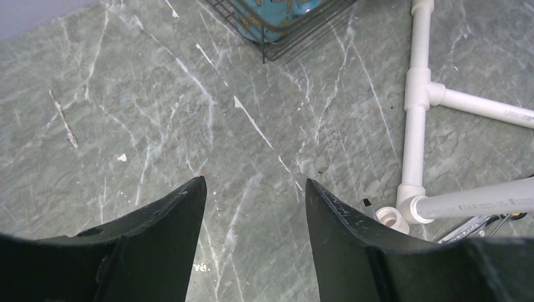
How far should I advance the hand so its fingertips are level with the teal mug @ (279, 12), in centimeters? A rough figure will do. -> That'd be 29 cm.
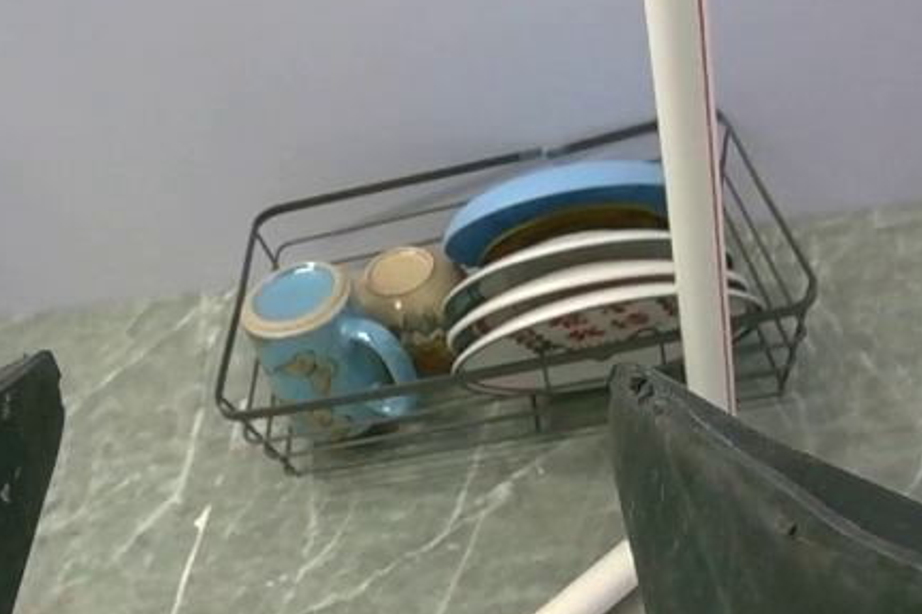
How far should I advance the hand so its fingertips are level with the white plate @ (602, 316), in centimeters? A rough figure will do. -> That'd be 25 cm.
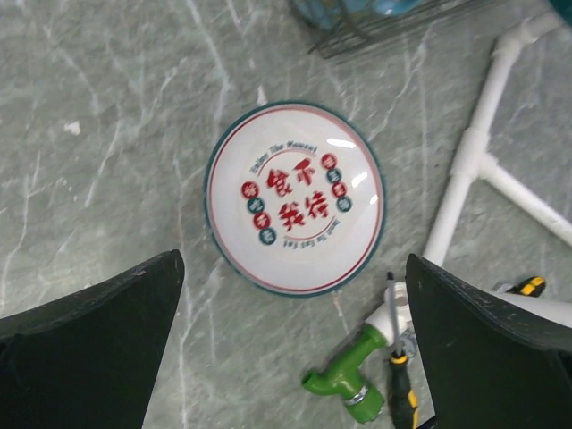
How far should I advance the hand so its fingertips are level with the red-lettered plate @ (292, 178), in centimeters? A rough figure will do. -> That'd be 21 cm.
